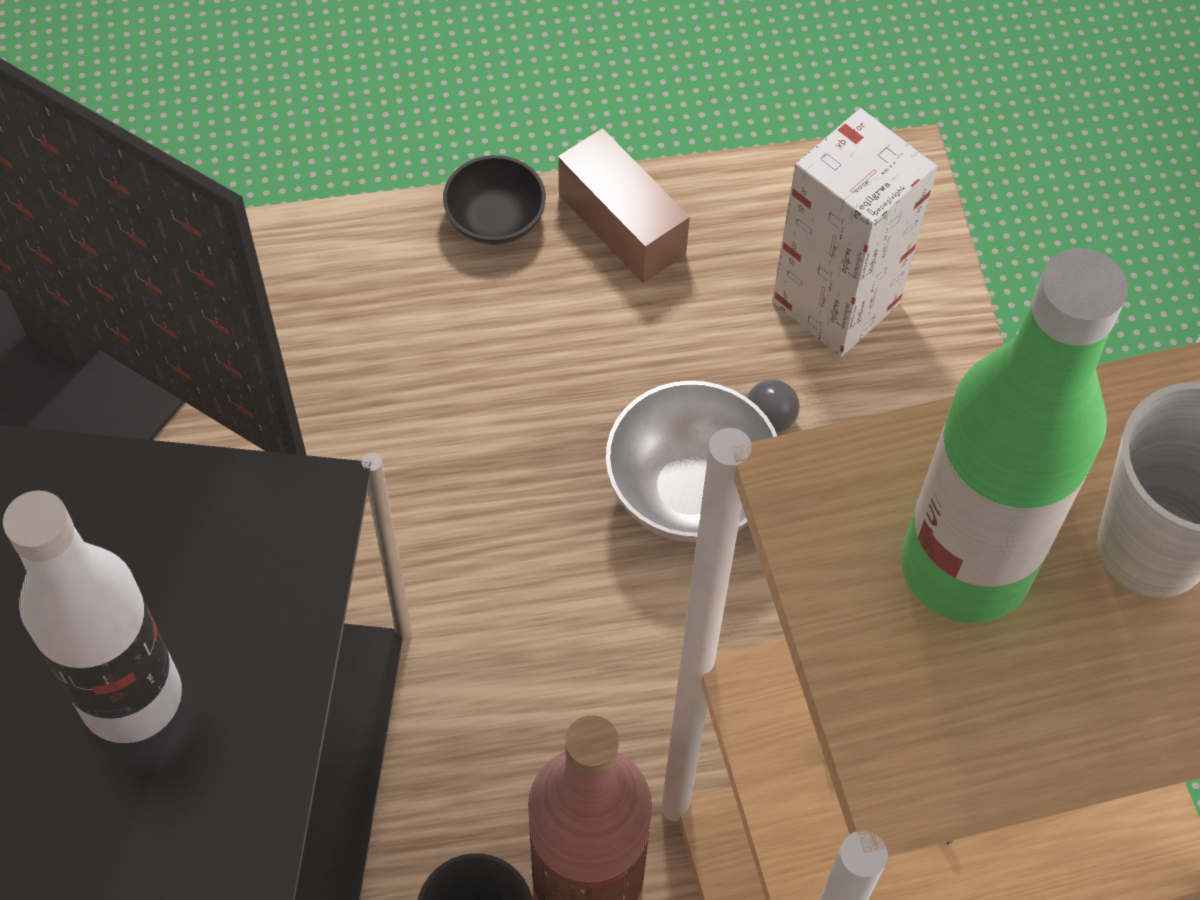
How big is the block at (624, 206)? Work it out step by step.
Physical span ≈ 12.5 cm
Endpoints: (570, 149), (676, 260)
Apparent span = √((676 − 570)² + (260 − 149)²) = 153 px
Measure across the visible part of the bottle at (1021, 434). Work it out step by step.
Physical span ≈ 5.8 cm
Endpoints: (953, 400), (1089, 468)
Apparent span = √((1089 − 953)² + (468 − 400)²) = 152 px
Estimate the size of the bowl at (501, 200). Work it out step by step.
Physical span ≈ 8.4 cm
Endpoints: (443, 200), (545, 200)
Apparent span = 545 − 443 = 102 px
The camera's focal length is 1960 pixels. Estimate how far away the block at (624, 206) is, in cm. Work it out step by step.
Depth = focal length × physical span ÷ apparent span = 1960 × 12.5 ÷ 153 = 160.1 cm
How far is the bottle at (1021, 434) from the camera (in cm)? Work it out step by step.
Depth = focal length × physical span ÷ apparent span = 1960 × 5.8 ÷ 152 = 74.8 cm
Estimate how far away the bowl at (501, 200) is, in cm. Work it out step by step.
Depth = focal length × physical span ÷ apparent span = 1960 × 8.4 ÷ 102 = 161.4 cm
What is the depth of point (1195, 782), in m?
2.118
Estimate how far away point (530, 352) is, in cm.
157.2
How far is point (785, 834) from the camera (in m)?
1.101
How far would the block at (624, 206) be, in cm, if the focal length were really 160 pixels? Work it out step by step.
Depth = focal length × physical span ÷ apparent span = 160 × 12.5 ÷ 153 = 13.1 cm
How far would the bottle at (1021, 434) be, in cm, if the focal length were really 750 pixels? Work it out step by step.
Depth = focal length × physical span ÷ apparent span = 750 × 5.8 ÷ 152 = 28.6 cm
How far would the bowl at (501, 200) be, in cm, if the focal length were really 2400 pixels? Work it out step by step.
Depth = focal length × physical span ÷ apparent span = 2400 × 8.4 ÷ 102 = 197.6 cm
